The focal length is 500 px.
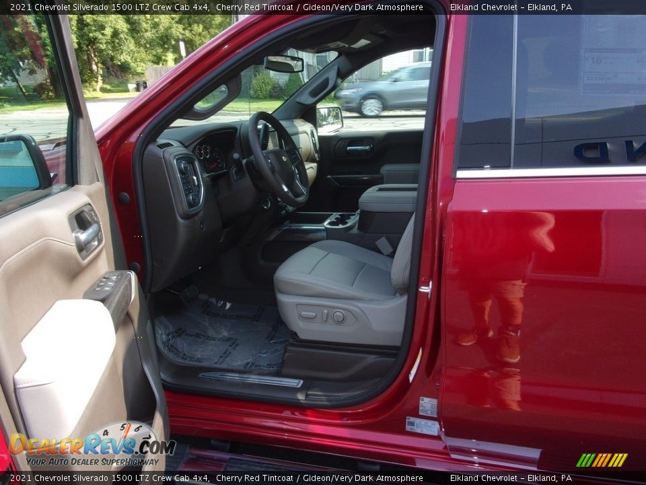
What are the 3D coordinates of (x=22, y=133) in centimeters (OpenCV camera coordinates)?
(-73, -27, 121)

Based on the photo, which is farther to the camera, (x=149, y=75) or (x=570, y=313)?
(x=149, y=75)

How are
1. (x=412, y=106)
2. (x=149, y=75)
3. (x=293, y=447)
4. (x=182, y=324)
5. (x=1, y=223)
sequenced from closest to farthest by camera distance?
1. (x=1, y=223)
2. (x=293, y=447)
3. (x=182, y=324)
4. (x=412, y=106)
5. (x=149, y=75)

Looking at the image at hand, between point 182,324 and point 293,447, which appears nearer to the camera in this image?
point 293,447

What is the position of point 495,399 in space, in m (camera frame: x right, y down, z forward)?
(0.46, 0.42, 1.33)

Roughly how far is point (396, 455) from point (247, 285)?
1.40 m

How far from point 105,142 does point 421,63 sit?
150 centimetres

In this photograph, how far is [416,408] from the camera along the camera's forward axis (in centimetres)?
150

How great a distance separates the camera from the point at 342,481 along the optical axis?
63.3 inches

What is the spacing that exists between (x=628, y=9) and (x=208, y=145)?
1.78 m

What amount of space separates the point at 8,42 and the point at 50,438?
0.88 meters

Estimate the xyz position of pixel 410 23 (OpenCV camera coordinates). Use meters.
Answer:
(0.41, -1.02, 2.32)

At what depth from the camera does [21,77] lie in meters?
1.22

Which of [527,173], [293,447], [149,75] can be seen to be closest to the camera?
[527,173]

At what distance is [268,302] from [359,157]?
1.40 m

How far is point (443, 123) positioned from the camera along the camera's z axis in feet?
4.28

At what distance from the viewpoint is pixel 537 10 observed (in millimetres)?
1225

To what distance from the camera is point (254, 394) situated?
1758 millimetres

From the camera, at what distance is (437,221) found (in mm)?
1306

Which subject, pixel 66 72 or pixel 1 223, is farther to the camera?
pixel 66 72

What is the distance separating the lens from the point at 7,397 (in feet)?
3.09

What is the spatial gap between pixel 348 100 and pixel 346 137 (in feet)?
1.01

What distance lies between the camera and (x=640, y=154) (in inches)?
45.8
